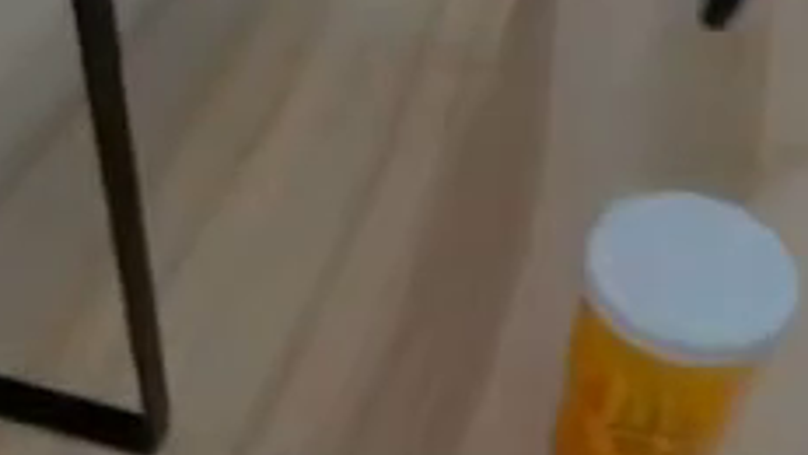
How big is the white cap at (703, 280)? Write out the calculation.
Physical size ≈ 4.4 cm
Edge pixels: (589, 280), (795, 280)
Apparent size = 795 − 589 = 206 px
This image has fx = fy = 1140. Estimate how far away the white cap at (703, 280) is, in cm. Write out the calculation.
Depth = focal length × physical size / apparent size = 1140 × 4.4 / 206 = 24.3 cm
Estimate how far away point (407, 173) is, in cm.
34.4
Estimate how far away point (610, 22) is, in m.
0.411
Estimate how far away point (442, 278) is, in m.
0.317
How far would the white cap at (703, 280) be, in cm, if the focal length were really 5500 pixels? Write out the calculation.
Depth = focal length × physical size / apparent size = 5500 × 4.4 / 206 = 117.5 cm
